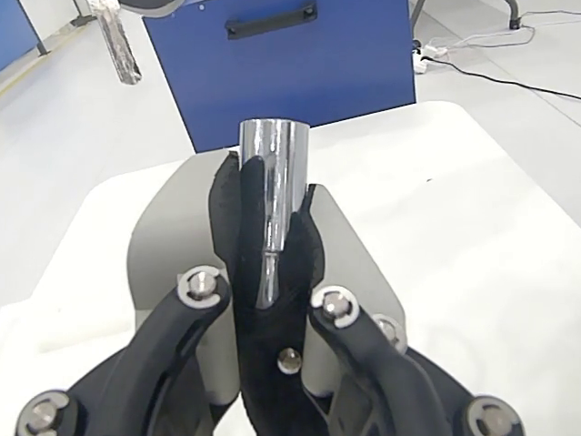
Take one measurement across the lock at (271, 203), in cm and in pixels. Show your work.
Physical size: about 5.1 cm
Endpoints: (268, 307), (274, 119)
Apparent size = sqrt((274 - 268)^2 + (307 - 119)^2) = 188 px
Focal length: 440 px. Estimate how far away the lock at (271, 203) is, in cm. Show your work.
Distance from the camera = focal length * physical size / apparent size = 440 * 5.1 / 188 = 11.9 cm
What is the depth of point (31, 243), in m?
1.791
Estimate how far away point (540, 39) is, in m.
2.173
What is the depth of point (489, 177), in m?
0.488
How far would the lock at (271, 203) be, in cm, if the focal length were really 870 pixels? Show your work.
Distance from the camera = focal length * physical size / apparent size = 870 * 5.1 / 188 = 23.6 cm
